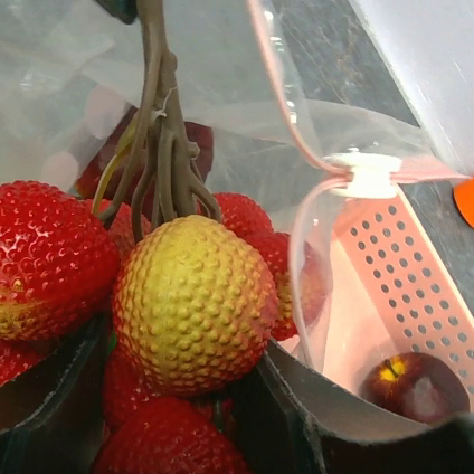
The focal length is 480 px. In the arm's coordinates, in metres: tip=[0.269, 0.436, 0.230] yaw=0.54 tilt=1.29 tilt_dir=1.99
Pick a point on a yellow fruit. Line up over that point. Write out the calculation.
Yellow fruit: at (195, 287)
Going straight down, the gripper lands at: (172, 324)
Offset right in the image: about -0.013 m (measured in the arm's xy plane; from this camera angle, the point appears right of the landing spot)
Offset up in the image: about -0.005 m (measured in the arm's xy plane; from this camera angle, the point appears above the landing spot)
Image right, in the arm's axes = (cos(yaw), sin(yaw)) = (cos(0.54), sin(0.54)) = (0.858, 0.514)
Image up, in the arm's axes = (-sin(yaw), cos(yaw)) = (-0.514, 0.858)
Move = offset right * image right + offset up * image up = -0.013 * (0.858, 0.514) + (-0.005) * (-0.514, 0.858) = (-0.009, -0.011) m
New position = tip + move = (0.269, 0.436) + (-0.009, -0.011) = (0.260, 0.425) m
Length of the move = sqrt((-0.009)^2 + (-0.011)^2) = 0.014 m
Already lined up (within 0.02 m)? 0.014 < 0.02, so yes
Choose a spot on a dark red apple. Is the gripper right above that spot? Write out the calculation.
Dark red apple: at (415, 388)
Going straight down, the gripper lands at: (172, 324)
Offset right in the image: about 0.258 m
Offset up in the image: about 0.012 m (measured in the arm's xy plane; from this camera angle, the point appears below the landing spot)
Image right, in the arm's axes = (cos(yaw), sin(yaw)) = (cos(0.54), sin(0.54)) = (0.858, 0.514)
Image up, in the arm's axes = (-sin(yaw), cos(yaw)) = (-0.514, 0.858)
Move = offset right * image right + offset up * image up = 0.258 * (0.858, 0.514) + 0.012 * (-0.514, 0.858) = (0.215, 0.143) m
New position = tip + move = (0.269, 0.436) + (0.215, 0.143) = (0.484, 0.579) m
Length of the move = sqrt(0.215^2 + 0.143^2) = 0.258 m
Lined up (within 0.02 m)? 0.258 >= 0.02, so no
